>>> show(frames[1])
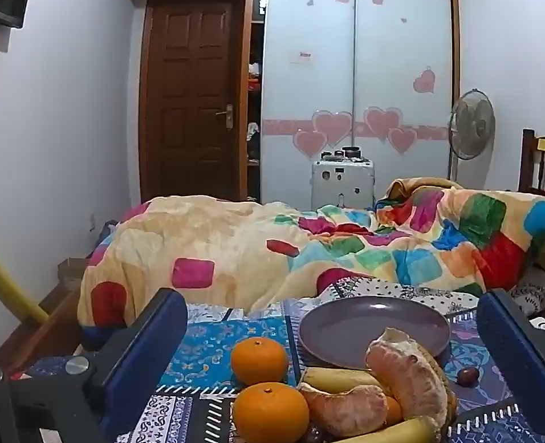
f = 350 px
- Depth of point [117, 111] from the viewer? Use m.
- Point [117, 111] sits about 2.47 metres away.
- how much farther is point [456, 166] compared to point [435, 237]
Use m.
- Depth difference is 1.16 metres.
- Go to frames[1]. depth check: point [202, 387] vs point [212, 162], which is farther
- The more distant is point [212, 162].
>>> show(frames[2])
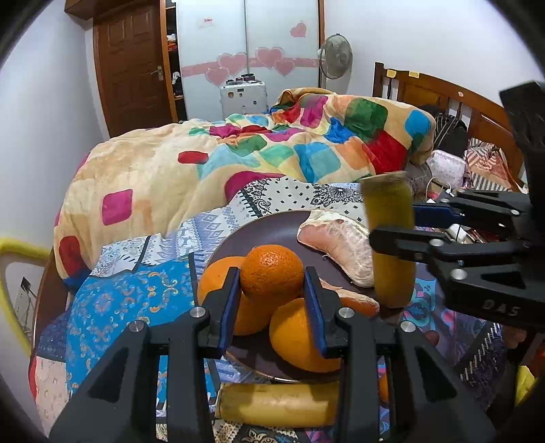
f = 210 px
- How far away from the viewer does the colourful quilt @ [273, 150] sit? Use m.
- Approximately 0.53 metres.
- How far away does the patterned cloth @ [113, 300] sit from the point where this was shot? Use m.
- It's about 0.18 metres away.
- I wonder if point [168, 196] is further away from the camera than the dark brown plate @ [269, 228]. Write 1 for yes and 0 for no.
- 1
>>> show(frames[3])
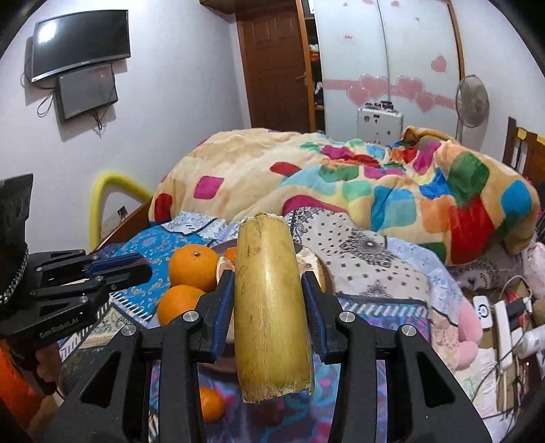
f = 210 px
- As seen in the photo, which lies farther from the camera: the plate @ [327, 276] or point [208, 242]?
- Point [208, 242] is more distant.
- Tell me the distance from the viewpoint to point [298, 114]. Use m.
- Approximately 2.31 metres.
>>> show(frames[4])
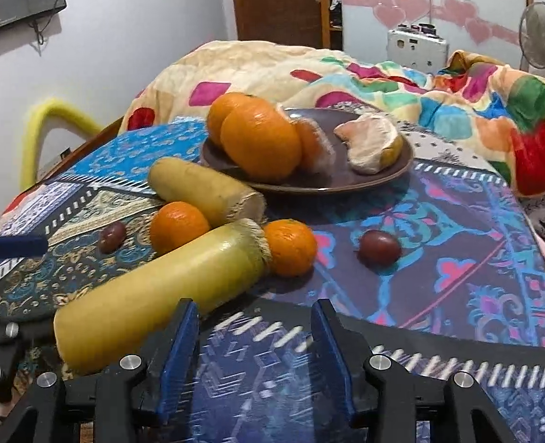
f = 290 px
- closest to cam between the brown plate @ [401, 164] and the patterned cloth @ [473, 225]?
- The patterned cloth is in front.
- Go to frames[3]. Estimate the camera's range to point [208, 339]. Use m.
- About 0.07 metres from the camera.
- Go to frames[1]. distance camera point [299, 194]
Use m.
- Close to 2.33 metres.
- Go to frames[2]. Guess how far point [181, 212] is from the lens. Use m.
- That's 0.39 metres.
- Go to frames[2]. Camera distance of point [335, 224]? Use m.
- I'd estimate 0.22 metres.
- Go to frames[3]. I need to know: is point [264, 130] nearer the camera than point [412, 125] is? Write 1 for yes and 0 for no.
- 1
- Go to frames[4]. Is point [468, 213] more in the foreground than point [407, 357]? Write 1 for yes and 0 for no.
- 0
